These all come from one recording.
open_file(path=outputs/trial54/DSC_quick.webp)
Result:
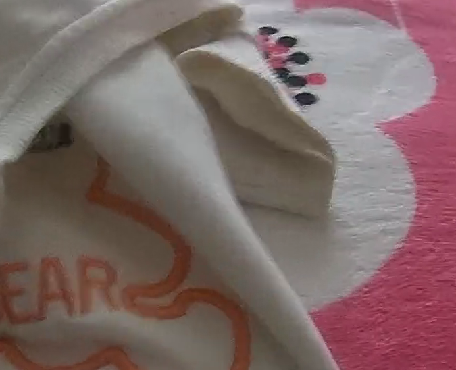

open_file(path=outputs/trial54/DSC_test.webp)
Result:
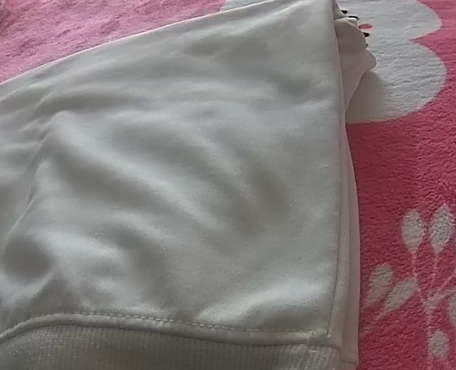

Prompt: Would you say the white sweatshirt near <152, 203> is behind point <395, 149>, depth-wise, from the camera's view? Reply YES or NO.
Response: NO

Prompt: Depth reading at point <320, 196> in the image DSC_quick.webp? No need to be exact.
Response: 20 cm

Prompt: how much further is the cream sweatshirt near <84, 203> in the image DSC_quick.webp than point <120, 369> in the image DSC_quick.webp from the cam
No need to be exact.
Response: 2 cm

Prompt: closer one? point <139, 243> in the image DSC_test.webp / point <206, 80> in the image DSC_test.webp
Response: Point <139, 243> in the image DSC_test.webp

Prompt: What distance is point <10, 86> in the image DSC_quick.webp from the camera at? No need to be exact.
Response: 15 cm

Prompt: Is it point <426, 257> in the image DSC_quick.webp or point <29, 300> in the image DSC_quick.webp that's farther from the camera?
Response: Point <426, 257> in the image DSC_quick.webp

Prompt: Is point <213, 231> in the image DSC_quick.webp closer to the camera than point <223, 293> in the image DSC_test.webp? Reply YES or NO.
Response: YES

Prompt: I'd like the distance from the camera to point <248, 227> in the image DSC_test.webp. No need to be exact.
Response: 19 cm

